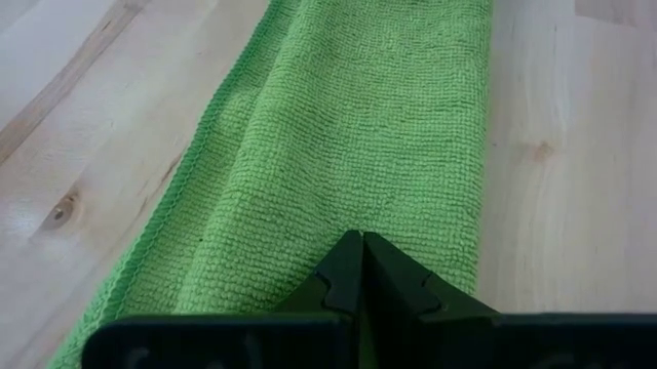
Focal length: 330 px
Prompt: Estimate depth: the surface at (542, 105). In centimeters, please. Format: JSON
Response: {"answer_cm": 14.4}

Prompt: Find the distance between the surface at (514, 276) and the camera. In centimeters, please. Format: JSON
Response: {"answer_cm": 11.1}

Prompt: How far into the scene is the surface at (511, 234), counting from the camera? In centimeters, please. Format: JSON
Response: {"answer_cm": 11.8}

Prompt: Estimate the camera's range to the surface at (377, 286). In centimeters, please. Format: JSON
Response: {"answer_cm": 8.2}

Prompt: What is the distance between the camera and the surface at (496, 217)? In centimeters, please. Format: JSON
Response: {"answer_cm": 12.1}

Prompt: Any idea how far the surface at (636, 267) is from the surface at (496, 217)? In centimeters, please. Format: JSON
Response: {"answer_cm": 4.8}

Prompt: Compute the depth of the surface at (420, 215) in camera coordinates. In centimeters, please. Format: JSON
Response: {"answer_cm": 10.9}

Prompt: From where this photo was taken, how far away is the surface at (636, 267)? In centimeters, please. Format: JSON
Response: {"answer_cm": 11.3}

